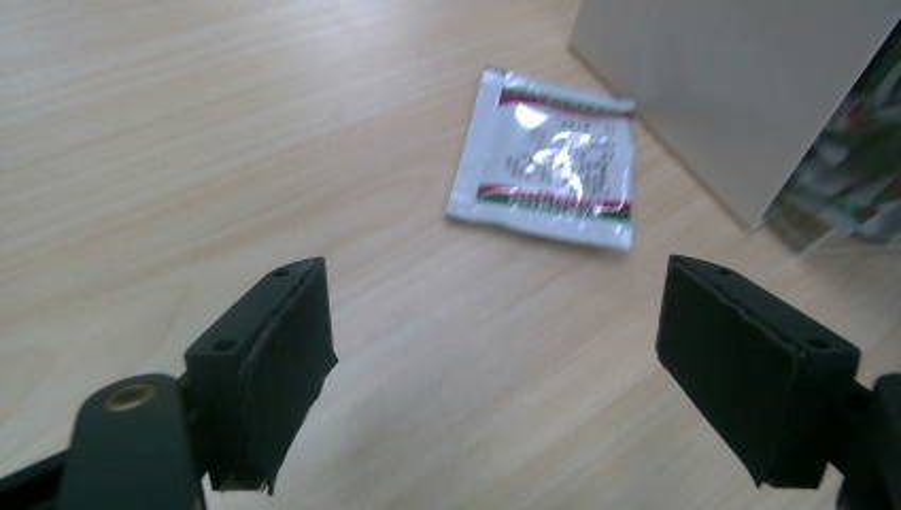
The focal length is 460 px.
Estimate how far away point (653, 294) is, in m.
0.172
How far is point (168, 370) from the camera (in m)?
0.146
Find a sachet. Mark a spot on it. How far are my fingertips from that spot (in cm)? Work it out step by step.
Where the fingertips would meet: pixel (490, 285), depth ≈ 11.4 cm
Sachet: pixel (547, 158), depth ≈ 18.7 cm
Forward = object depth − fingertip depth = 18.7 − 11.4 = 7.3 cm
Right of the fingertips ≈ 2.9 cm
Down from the fingertips ≈ -4.7 cm
Total distance = √(forward² + right² + down²) = √(7.3² + 2.9² + (-4.7)²) = 9.2 cm
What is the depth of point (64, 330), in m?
0.148
